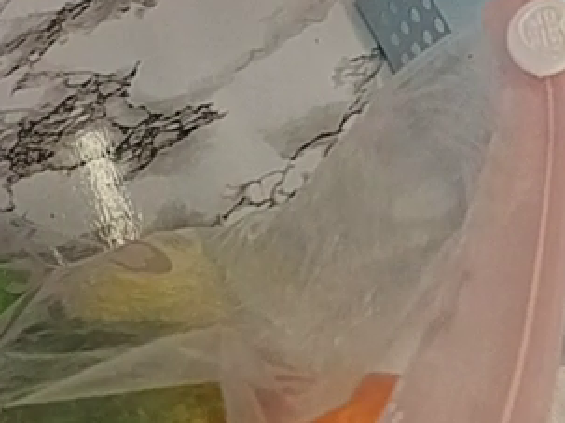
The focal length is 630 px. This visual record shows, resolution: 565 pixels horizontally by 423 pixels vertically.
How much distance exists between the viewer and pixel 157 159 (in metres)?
0.339

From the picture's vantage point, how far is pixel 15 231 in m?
0.311

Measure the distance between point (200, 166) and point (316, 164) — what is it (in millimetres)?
67

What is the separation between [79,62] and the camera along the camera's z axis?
340 mm

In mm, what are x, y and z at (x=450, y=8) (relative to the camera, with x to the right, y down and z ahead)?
(115, -142, 411)

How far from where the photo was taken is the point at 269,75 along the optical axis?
0.367 m

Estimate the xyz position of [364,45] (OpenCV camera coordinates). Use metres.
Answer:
(0.051, -0.106, 0.389)

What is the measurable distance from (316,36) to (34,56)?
17.0 centimetres

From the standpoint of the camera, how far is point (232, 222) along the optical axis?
34.1cm

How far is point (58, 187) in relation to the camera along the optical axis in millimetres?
322

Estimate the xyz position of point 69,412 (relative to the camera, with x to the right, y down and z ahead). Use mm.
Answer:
(-72, 66, 195)

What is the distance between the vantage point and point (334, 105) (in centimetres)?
37.3

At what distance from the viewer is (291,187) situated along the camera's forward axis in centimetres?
35.4

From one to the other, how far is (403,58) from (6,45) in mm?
234

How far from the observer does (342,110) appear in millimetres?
374
